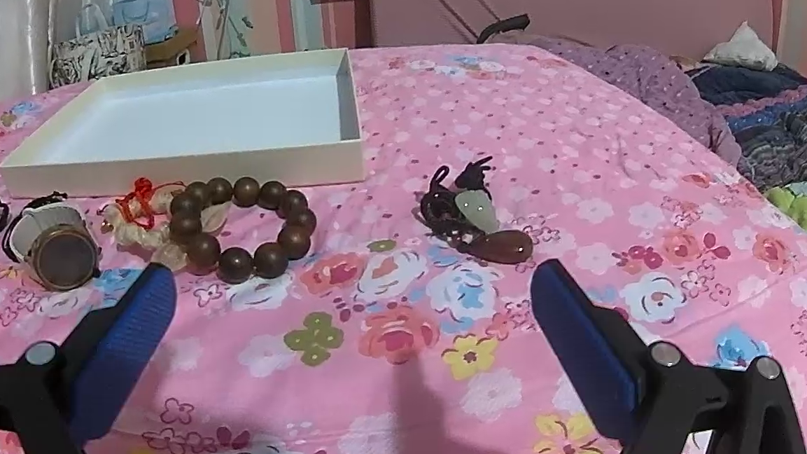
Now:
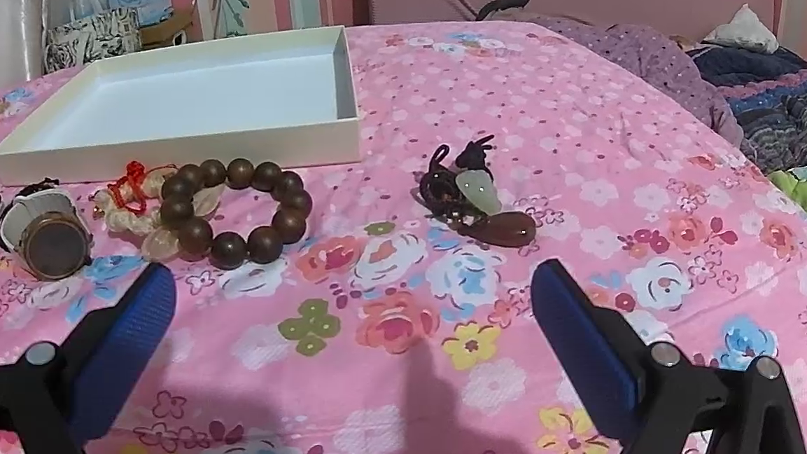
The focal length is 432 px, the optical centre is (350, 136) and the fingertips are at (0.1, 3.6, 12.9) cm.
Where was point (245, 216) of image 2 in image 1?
[251, 232]
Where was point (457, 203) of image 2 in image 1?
[456, 222]
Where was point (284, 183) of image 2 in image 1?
[289, 201]
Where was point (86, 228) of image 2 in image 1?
[95, 241]
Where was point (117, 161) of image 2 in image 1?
[125, 177]
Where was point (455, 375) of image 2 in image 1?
[455, 384]
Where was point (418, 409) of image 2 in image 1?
[415, 417]
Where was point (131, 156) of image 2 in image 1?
[139, 172]
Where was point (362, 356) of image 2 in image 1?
[365, 366]
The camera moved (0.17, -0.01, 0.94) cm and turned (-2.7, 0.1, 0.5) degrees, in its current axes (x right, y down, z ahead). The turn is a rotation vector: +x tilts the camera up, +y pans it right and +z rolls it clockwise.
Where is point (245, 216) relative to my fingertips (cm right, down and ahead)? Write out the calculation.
Same point in image 1: (251, 232)
Lens distortion: small
With the camera's turn undone = (251, 232) rotated by (2.7, -0.1, -0.5) degrees = (252, 212)
Disparity in x = 252 − 245 = 7 px, too small to triangulate
Depth by eye ≈ 25.3 cm
Right of the camera ≈ -6.4 cm
Down from the camera ≈ 4.8 cm
From the fingertips = (right, down, depth) − fingertips = (-6.4, 4.8, 25.3) − (0.1, 3.6, 12.9) = (-6.5, 1.2, 12.4) cm
Would closing now pinch that exact spot? no
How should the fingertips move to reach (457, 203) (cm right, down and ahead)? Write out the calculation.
Same point in image 1: (456, 222)
Lens distortion: small
With the camera's turn undone = (456, 222) rotated by (2.7, -0.1, -0.5) degrees = (455, 200)
Disparity in y = 200 − 203 = -3 px, too small to triangulate
Depth by eye ≈ 23.6 cm
Right of the camera ≈ 6.0 cm
Down from the camera ≈ 3.8 cm
From the fingertips = (right, down, depth) − fingertips = (6.0, 3.8, 23.6) − (0.1, 3.6, 12.9) = (5.9, 0.2, 10.7) cm
Would closing now pinch that exact spot? no
